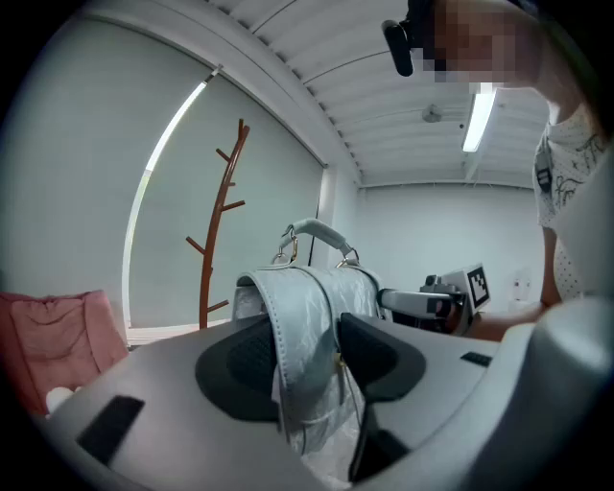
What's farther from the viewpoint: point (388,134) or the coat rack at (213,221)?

Point (388,134)

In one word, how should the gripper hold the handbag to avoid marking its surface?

Gently

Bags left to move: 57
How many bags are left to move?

57 bags

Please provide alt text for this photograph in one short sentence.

A gripper holds a pale handbag in a room with a brown coat stand and a pink seat.

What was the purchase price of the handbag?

The photo cannot show that.

